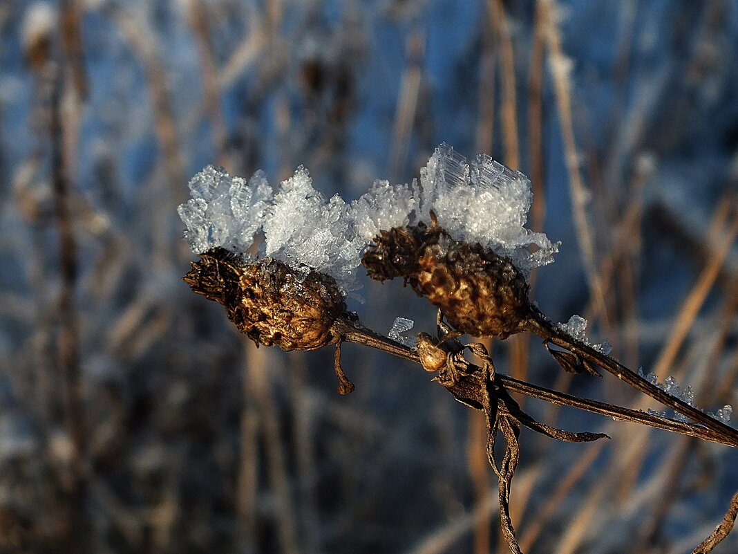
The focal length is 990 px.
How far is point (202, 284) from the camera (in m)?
0.118
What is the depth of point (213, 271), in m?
0.118
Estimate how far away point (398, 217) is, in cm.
11.6
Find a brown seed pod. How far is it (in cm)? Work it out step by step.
Position in the image: (455, 278)
Edges: (375, 239), (528, 315)
Apparent size = √((528 − 375)² + (315 − 239)²) = 171 px
True size ≈ 1.9 cm
Depth = focal length × true size / apparent size = 990 × 1.9 / 171 = 11.0 cm
